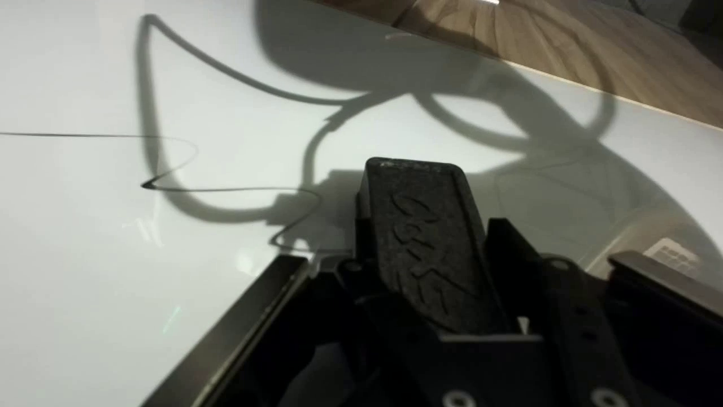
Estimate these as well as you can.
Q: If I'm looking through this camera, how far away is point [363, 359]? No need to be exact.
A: About 10 cm.
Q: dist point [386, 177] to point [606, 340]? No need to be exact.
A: About 11 cm apart.
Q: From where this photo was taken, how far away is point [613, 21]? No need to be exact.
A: Depth: 87 cm.
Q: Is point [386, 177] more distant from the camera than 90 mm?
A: Yes.
